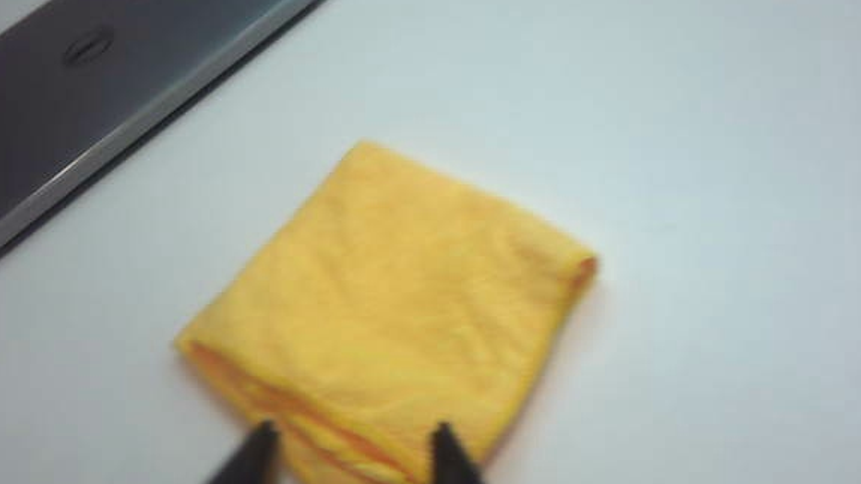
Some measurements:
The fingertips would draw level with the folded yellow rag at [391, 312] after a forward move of 6.6 inches.
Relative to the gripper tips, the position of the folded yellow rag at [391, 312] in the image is higher.
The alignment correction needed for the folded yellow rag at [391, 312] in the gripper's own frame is 0.3 inches to the left and 5.1 inches down.
